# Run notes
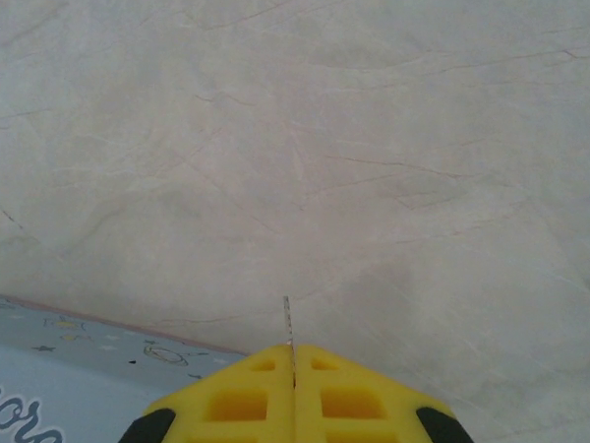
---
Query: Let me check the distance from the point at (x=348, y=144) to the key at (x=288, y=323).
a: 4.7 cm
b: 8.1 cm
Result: b
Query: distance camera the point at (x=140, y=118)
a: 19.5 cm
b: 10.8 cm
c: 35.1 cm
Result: a
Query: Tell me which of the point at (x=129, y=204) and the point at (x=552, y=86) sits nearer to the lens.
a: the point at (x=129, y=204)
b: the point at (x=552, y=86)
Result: b
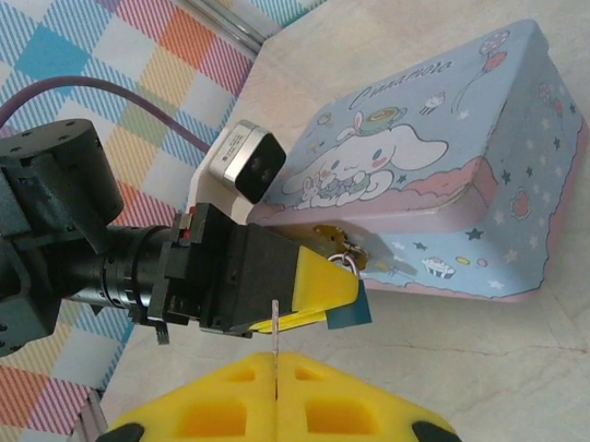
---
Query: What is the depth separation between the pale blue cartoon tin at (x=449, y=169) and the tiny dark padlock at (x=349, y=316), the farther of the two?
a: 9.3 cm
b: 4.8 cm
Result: b
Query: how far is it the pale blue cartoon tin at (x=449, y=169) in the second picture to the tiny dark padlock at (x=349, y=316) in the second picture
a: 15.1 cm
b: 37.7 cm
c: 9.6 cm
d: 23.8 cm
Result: c
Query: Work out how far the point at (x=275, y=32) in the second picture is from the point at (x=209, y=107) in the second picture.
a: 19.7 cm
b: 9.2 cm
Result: a
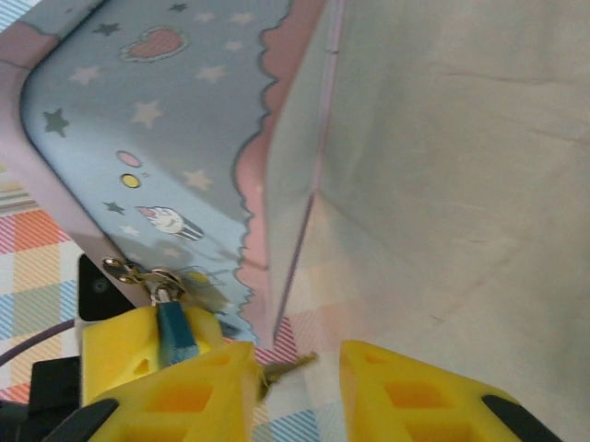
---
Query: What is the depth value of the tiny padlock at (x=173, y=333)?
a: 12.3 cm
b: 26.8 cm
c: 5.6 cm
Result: a
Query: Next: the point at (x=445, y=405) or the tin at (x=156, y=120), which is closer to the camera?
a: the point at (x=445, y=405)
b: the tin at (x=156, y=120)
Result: a
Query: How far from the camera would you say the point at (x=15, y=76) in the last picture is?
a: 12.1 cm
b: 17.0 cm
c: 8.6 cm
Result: c
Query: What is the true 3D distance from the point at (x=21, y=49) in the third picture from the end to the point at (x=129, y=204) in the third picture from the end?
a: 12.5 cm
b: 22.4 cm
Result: a
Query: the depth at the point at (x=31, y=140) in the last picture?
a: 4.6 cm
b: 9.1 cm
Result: b
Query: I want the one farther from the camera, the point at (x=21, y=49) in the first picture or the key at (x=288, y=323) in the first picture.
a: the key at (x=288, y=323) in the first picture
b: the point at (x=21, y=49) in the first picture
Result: b
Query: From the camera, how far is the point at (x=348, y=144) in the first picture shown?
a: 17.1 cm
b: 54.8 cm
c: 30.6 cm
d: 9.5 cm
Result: a
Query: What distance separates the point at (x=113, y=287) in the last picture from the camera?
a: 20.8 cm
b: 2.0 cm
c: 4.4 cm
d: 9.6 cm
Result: a
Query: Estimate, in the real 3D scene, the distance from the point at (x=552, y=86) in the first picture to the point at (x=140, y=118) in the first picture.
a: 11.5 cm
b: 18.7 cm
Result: b
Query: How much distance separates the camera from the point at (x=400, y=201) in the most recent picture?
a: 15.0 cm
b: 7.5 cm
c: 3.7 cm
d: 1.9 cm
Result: a
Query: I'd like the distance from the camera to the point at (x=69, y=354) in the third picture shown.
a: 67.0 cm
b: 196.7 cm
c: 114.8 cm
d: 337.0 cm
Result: a
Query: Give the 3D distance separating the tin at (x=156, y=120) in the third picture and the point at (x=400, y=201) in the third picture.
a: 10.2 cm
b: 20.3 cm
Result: a
